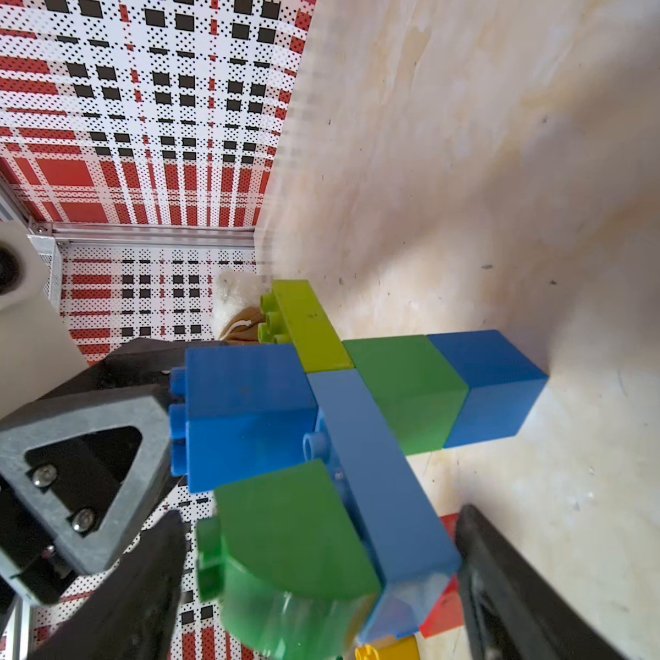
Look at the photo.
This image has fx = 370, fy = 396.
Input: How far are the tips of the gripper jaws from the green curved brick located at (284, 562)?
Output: Approximately 2.2 centimeters
